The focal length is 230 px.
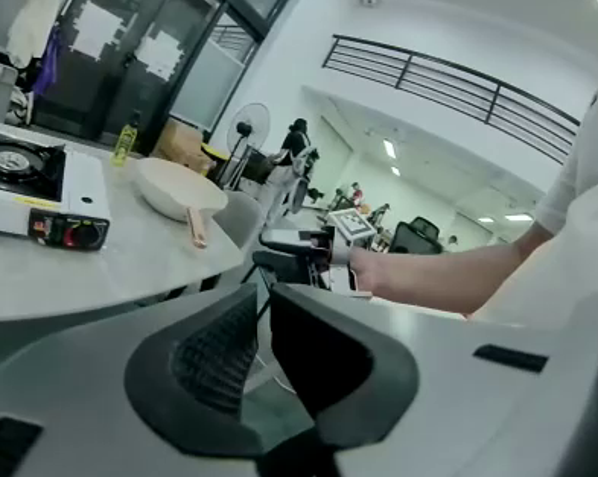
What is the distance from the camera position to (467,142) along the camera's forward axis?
114.40 inches

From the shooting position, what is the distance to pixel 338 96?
12.029ft

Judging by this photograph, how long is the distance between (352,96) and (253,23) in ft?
6.949

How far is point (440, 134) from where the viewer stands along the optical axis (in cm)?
306.0

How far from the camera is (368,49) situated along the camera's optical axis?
3288mm

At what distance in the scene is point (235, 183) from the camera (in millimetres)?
3448

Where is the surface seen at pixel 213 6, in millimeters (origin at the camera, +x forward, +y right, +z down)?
(1914, -1074, -3038)

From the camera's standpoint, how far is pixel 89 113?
1.737m

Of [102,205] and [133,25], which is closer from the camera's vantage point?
[102,205]

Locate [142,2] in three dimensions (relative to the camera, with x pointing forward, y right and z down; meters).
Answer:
(1.307, -1.726, -2.555)

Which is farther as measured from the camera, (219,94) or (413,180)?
(413,180)

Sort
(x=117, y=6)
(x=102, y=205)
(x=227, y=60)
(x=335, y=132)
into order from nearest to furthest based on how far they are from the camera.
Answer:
1. (x=102, y=205)
2. (x=117, y=6)
3. (x=227, y=60)
4. (x=335, y=132)

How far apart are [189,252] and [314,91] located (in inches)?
177.25

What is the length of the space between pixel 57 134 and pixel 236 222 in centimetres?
262.3

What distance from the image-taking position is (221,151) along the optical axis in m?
3.430

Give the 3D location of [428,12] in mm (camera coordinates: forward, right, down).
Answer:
(2702, 2617, -3882)

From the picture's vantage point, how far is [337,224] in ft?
1.239

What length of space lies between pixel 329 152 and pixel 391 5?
3.933 meters

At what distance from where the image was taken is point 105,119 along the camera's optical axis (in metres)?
1.940

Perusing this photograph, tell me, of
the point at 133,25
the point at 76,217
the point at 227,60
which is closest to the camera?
the point at 76,217

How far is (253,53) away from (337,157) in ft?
13.837

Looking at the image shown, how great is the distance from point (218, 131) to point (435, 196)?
18.206ft

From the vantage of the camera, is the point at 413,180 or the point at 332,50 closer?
the point at 332,50
